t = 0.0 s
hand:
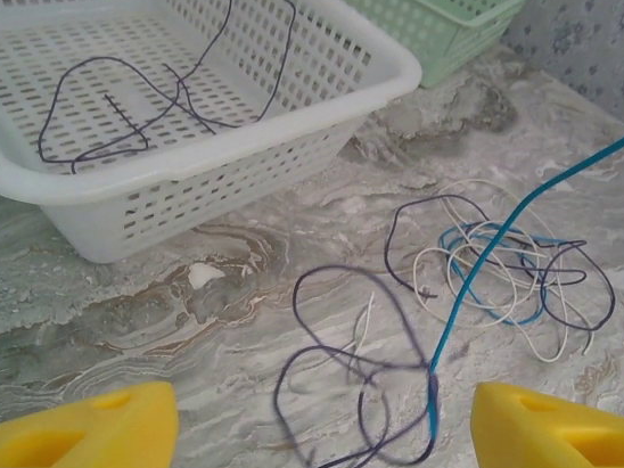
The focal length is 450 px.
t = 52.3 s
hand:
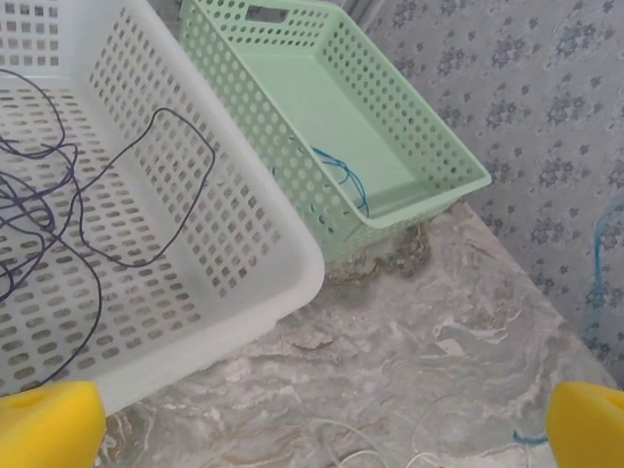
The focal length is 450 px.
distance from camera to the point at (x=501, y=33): 0.629 metres
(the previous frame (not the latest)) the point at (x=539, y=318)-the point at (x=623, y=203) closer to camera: The point at (x=539, y=318)
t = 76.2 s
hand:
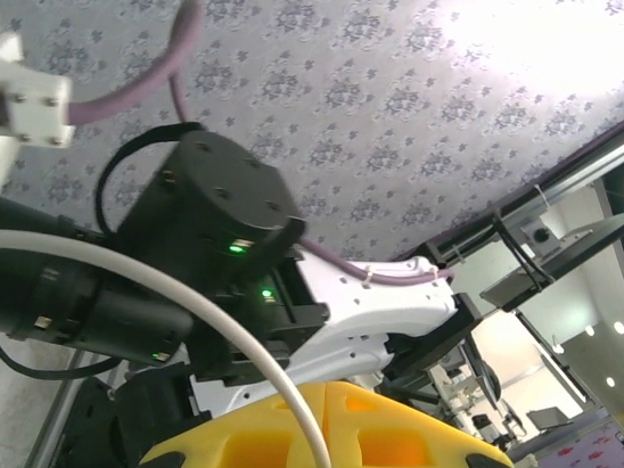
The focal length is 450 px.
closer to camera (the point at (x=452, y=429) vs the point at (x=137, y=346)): The point at (x=452, y=429)
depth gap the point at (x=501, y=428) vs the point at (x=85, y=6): 2.878 metres
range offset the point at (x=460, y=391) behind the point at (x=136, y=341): 3.319 metres
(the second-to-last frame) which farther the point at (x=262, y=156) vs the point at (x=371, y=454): The point at (x=262, y=156)
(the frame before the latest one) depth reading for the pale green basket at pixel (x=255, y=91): 0.429 metres
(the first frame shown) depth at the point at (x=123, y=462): 0.071 metres
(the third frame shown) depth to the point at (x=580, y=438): 2.971 metres
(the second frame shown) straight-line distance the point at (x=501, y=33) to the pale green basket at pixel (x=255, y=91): 0.408 metres
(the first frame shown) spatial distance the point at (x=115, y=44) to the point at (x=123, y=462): 0.419 metres
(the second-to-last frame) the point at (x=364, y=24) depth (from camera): 0.774 metres
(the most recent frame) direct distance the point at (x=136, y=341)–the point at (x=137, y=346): 0.004 metres
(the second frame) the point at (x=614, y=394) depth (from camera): 0.081 metres
